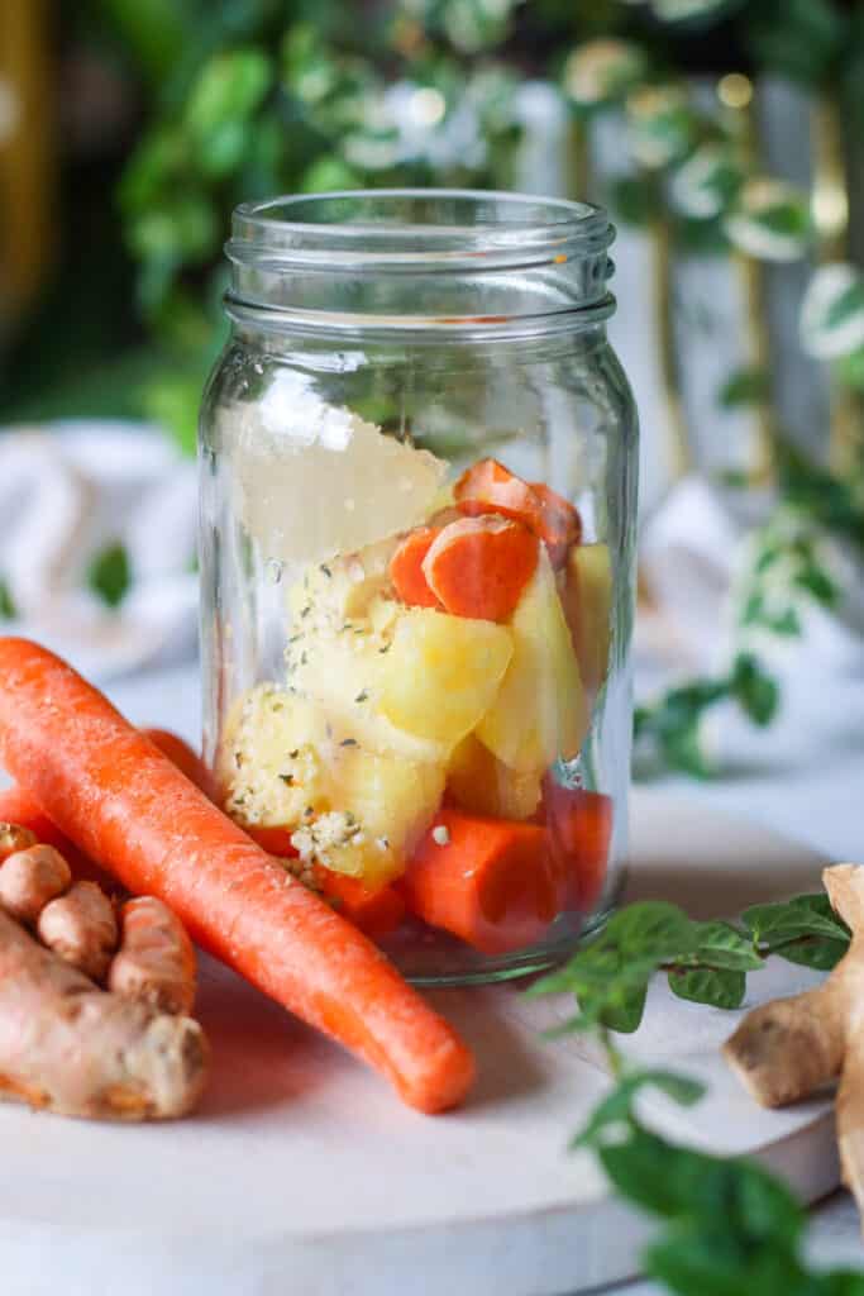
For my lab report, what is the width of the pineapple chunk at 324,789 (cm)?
Approx. 2.6 centimetres
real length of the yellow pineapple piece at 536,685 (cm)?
Approx. 4.7 centimetres
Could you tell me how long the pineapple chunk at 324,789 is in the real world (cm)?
Approx. 4.6 centimetres
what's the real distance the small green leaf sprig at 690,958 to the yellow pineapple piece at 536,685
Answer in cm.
Approx. 6.7 centimetres
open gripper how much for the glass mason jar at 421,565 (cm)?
Approx. 9.2 centimetres
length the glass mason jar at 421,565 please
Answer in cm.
Approx. 17.1 centimetres
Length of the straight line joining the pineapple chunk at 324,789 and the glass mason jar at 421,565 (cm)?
Approx. 5.2 centimetres
